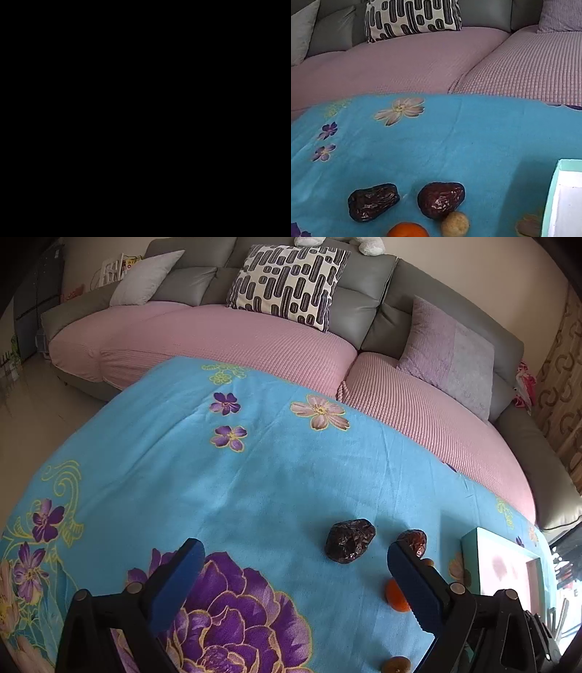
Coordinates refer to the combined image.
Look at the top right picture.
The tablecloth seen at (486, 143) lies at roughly 29.4 centimeters from the camera.
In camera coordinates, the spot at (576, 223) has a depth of 17.4 centimeters.
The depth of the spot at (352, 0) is 123.8 centimeters.
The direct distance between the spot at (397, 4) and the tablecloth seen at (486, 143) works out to 73.2 centimeters.
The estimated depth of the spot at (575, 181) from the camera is 20.3 centimeters.
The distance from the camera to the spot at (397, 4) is 85.0 centimeters.
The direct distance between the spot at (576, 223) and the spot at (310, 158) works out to 36.6 centimeters.
